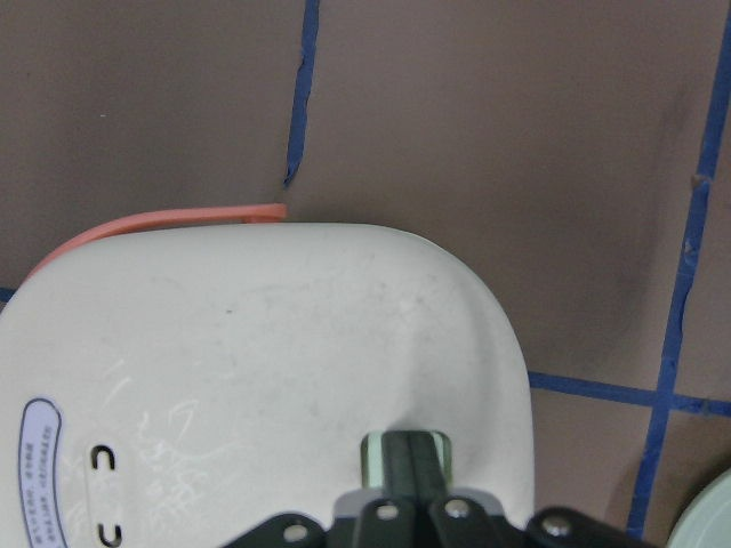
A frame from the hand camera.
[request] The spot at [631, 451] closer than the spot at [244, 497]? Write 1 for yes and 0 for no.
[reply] 0
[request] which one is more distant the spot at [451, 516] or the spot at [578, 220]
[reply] The spot at [578, 220]
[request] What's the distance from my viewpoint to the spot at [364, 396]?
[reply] Approx. 15.1 cm
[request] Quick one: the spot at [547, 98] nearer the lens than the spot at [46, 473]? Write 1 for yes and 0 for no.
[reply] 0
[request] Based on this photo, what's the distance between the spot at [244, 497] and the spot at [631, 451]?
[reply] Approx. 26.5 cm
